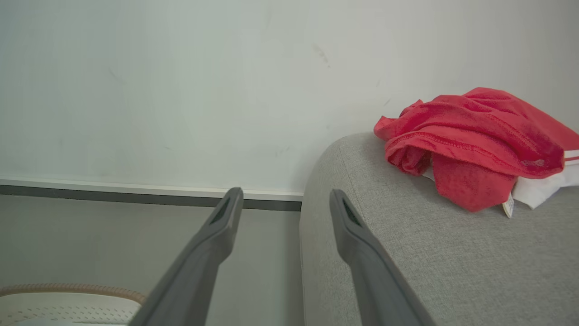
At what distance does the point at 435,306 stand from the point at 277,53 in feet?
1.47

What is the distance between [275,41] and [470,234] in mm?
421

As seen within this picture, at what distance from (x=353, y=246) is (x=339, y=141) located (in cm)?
32.3

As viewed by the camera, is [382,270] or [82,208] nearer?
[382,270]

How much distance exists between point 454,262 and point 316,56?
0.41 metres

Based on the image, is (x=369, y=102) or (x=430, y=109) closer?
(x=430, y=109)

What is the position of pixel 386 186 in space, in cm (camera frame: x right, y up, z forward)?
(11.3, -0.7, 25.5)

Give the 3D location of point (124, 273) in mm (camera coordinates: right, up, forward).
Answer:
(-364, -207, 479)

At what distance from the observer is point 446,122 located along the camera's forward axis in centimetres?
21.2

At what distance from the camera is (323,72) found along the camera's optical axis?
0.44 m

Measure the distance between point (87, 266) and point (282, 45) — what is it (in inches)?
24.93

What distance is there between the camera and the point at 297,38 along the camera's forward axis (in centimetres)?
40.7

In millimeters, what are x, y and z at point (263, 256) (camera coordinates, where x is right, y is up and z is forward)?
(-64, -189, 549)

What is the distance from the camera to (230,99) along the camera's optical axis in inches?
18.73

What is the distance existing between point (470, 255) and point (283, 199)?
0.49 metres

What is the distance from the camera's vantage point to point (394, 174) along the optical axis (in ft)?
0.87

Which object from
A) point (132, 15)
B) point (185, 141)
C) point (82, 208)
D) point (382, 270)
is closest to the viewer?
point (382, 270)

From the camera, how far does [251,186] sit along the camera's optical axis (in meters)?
0.62

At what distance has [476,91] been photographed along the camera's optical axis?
226 mm

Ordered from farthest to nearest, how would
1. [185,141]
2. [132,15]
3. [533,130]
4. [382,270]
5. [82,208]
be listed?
1. [82,208]
2. [185,141]
3. [132,15]
4. [533,130]
5. [382,270]

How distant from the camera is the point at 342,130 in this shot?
521mm

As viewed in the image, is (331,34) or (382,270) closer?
(382,270)

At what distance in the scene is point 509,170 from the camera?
18.1cm
